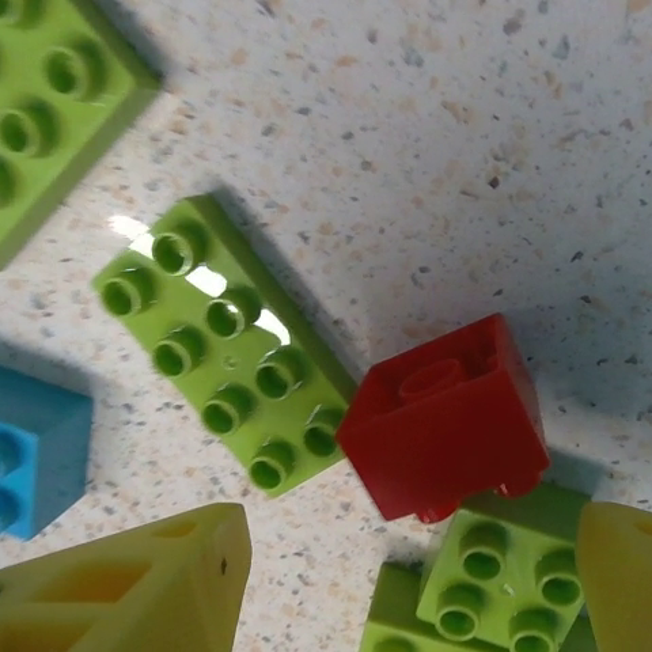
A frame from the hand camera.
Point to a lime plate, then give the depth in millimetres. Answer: (226, 360), 113 mm
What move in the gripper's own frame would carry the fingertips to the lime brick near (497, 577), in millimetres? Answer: Right: 17 mm, down: 19 mm, forward: 5 mm
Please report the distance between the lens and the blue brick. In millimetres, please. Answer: 118 mm
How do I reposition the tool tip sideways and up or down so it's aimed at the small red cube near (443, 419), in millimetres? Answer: Right: 5 mm, up: 21 mm
